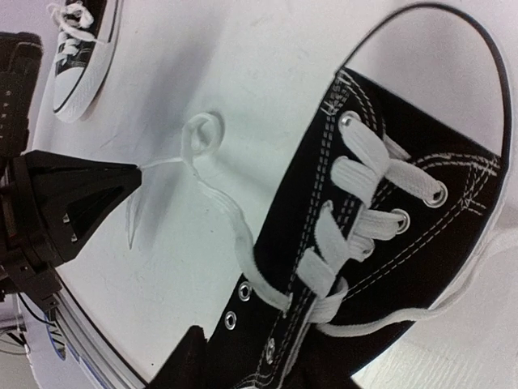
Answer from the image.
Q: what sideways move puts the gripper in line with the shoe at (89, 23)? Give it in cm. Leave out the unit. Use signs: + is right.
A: -18.6
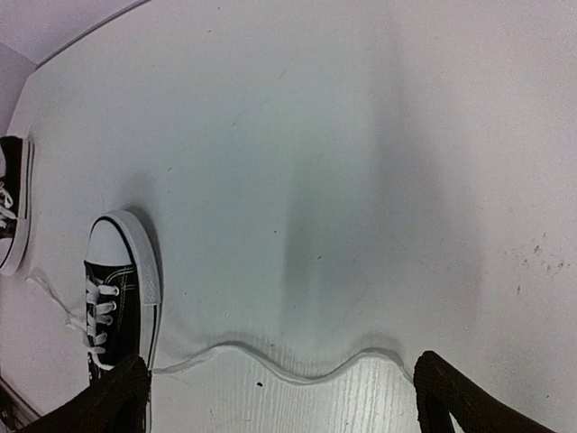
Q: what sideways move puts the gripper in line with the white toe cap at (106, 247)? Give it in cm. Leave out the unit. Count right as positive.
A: -16.6
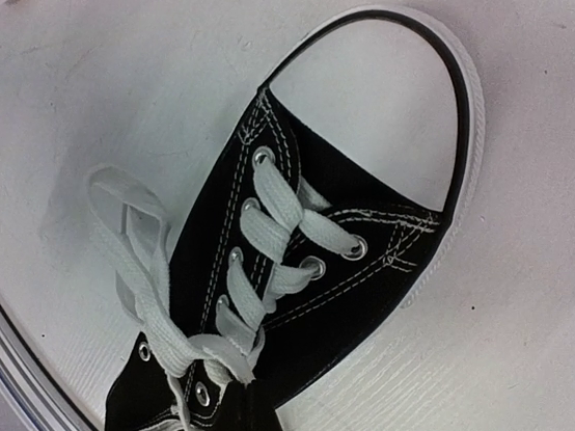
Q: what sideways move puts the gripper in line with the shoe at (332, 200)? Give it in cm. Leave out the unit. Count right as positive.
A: +2.4
